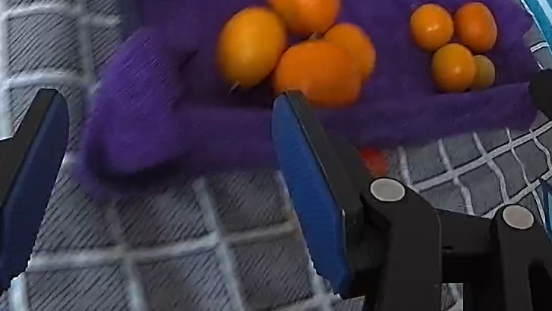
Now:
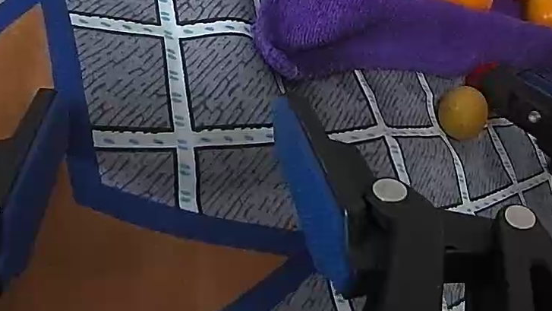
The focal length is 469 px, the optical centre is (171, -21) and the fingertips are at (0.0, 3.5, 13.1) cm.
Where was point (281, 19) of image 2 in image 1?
[102, 152]
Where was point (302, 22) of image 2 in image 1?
[121, 155]
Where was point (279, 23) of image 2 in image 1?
[101, 156]
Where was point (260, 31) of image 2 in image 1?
[82, 164]
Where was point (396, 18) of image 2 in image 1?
[213, 143]
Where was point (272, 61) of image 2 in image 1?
[95, 189]
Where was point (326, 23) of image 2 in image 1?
[144, 154]
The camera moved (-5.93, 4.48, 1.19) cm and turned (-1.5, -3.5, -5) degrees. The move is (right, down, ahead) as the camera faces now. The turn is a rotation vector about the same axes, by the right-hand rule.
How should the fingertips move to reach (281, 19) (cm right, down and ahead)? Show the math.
Match in image 1: (102, 152)
Lens distortion: small
Corrected for the turn = (102, 152) rotated by (1.5, 3.5, 5) degrees = (118, 132)
Parallax in x = 118 − 281 = -163 px
Pixels from centre = 118 − 171 = -53 px
Depth = (focal length × move right − pixels from centre × move ahead) / parallax = (469 × (-5.93) − (-53) × 1.19) / (-163) = (-2781.17 − (-63.07)) / (-163) = -2718.1 / (-163) = 16.7 cm
Right of the camera = (x − centre x) × depth / focal length = (281 − 171) × 16.7 / 469 = 3.9 cm
Down from the camera = (y − centre y) × depth / focal length = (19 − (-21)) × 16.7 / 469 = 1.4 cm
From the fingertips = (right, down, depth) − fingertips = (3.9, 1.4, 16.7) − (0.0, 3.5, 13.1) = (3.9, -2.1, 3.6) cm
Between the fingers? no
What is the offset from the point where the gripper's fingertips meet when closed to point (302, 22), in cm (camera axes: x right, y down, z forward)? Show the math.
Match in image 1: (121, 155)
Lens distortion: small
Corrected for the turn = (121, 155) rotated by (1.5, 3.5, 5) degrees = (136, 137)
Parallax in x = 136 − 302 = -166 px
Pixels from centre = 136 − 171 = -35 px
Depth = (focal length × move right − pixels from centre × move ahead) / parallax = (469 × (-5.93) − (-35) × 1.19) / (-166) = (-2781.17 − (-41.65)) / (-166) = -2739.52 / (-166) = 16.5 cm
Right of the camera ≈ 4.8 cm
Down from the camera ≈ 1.5 cm
From the fingertips = (right, down, depth) − fingertips = (4.8, 1.5, 16.5) − (0.0, 3.5, 13.1) = (4.8, -2.0, 3.4) cm
Between the fingers? no
